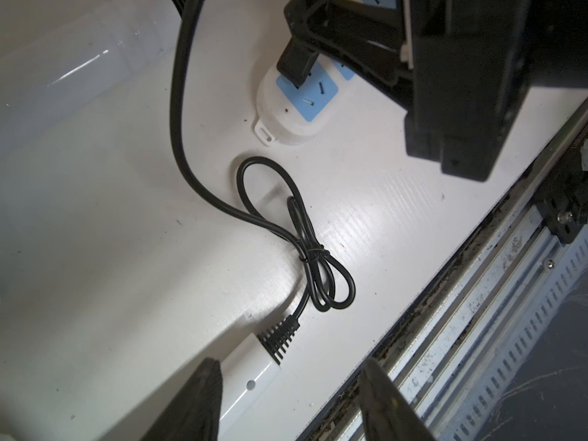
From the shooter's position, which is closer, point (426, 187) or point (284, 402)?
point (284, 402)

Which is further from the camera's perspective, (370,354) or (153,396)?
(370,354)

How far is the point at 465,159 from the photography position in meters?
0.092

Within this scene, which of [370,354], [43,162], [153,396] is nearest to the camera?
[43,162]

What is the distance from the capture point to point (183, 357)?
187 mm

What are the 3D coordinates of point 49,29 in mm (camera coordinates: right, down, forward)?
(-147, -108, 159)

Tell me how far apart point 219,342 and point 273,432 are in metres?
0.084

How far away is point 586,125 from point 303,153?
1.165 feet

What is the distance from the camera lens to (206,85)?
0.610ft

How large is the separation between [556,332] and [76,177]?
477mm

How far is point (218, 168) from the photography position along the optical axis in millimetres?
190

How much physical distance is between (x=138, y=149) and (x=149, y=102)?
3.0 cm

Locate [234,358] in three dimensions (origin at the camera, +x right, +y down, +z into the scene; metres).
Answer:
(-0.043, 0.094, 0.193)

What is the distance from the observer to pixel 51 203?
0.526ft

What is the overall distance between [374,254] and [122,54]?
220mm

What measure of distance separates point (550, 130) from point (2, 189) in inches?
19.07

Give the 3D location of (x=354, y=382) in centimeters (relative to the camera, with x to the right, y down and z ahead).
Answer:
(5.4, 13.4, 23.7)

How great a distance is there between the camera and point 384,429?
7.2cm

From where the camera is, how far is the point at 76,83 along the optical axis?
0.141m

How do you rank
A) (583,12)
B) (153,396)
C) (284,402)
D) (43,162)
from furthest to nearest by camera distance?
(284,402) > (153,396) > (43,162) > (583,12)

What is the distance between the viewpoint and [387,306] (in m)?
0.241

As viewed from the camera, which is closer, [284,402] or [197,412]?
[197,412]

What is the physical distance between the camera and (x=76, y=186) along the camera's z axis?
0.539 ft
